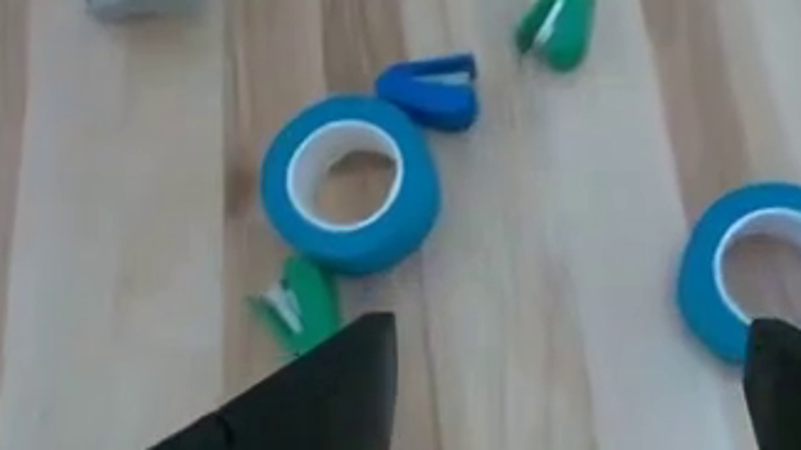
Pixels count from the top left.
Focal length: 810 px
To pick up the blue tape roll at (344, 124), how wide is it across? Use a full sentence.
The blue tape roll at (344, 124) is roughly 6.5 centimeters across.

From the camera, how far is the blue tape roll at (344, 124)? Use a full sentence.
From the lens, the blue tape roll at (344, 124) is about 29.3 centimeters away.

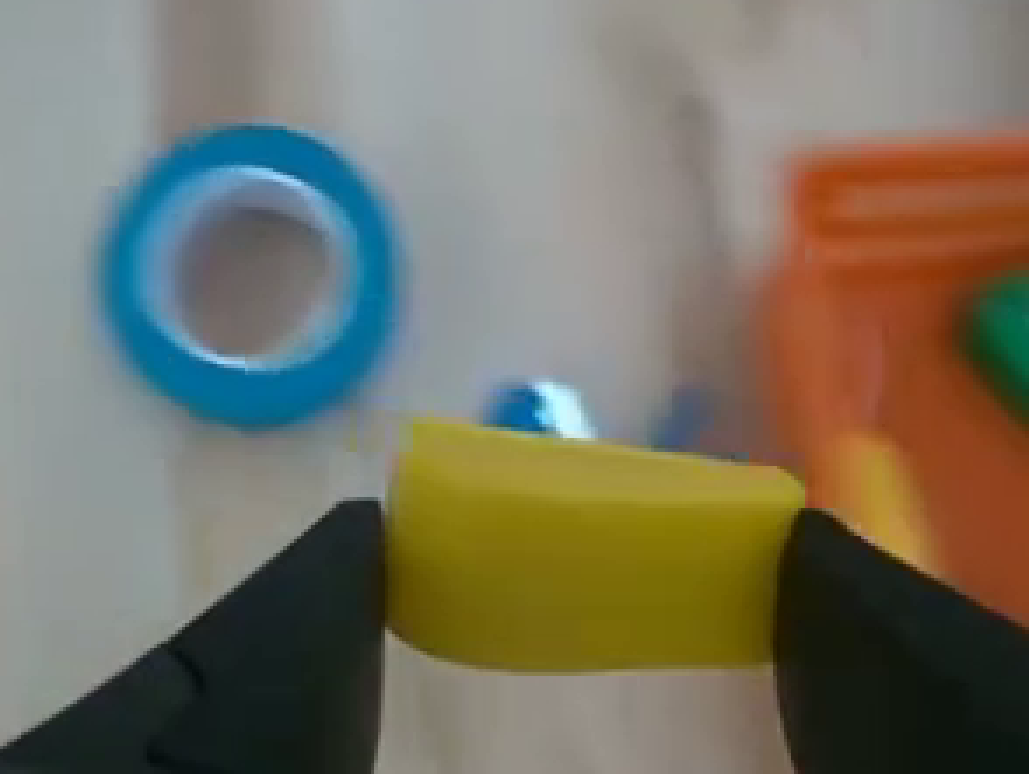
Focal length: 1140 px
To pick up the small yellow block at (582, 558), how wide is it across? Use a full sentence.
The small yellow block at (582, 558) is roughly 1.9 centimeters across.

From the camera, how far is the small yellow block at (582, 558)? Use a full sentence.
From the lens, the small yellow block at (582, 558) is about 9.5 centimeters away.

